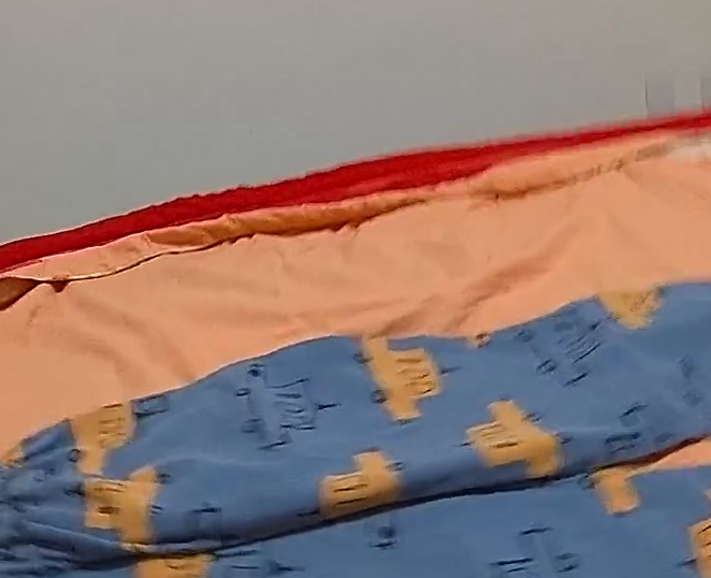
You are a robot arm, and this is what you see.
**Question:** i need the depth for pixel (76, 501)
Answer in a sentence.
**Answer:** From the lens, pixel (76, 501) is about 42.8 cm away.

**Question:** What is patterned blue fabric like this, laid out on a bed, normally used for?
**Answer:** Bedding or clothing

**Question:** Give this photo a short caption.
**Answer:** Patterned blue fabric on a peach sheet

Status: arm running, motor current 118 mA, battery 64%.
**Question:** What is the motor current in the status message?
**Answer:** The motor current is 118 mA.

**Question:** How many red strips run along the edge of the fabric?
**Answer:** One

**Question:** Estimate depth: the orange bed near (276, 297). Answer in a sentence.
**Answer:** The camera sees the orange bed near (276, 297) at a depth of 65.9 cm.

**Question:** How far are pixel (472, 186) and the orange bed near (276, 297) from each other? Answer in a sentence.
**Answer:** In the real scene, pixel (472, 186) and the orange bed near (276, 297) are separated by 24.7 cm, point to point.

